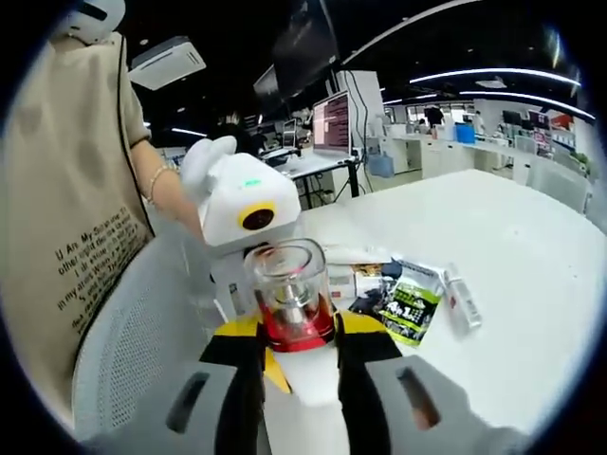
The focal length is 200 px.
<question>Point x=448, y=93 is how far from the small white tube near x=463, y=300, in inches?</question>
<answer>Around 243.8 inches.</answer>
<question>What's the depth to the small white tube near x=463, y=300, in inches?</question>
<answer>I'd say 7.1 inches.</answer>
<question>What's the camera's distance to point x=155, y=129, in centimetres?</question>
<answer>I'd estimate 358.1 centimetres.</answer>
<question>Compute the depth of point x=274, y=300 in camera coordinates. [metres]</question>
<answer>Roughly 0.092 metres from the viewpoint.</answer>
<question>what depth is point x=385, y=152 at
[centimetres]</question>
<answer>333.5 centimetres.</answer>
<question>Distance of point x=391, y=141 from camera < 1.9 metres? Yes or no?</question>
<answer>no</answer>
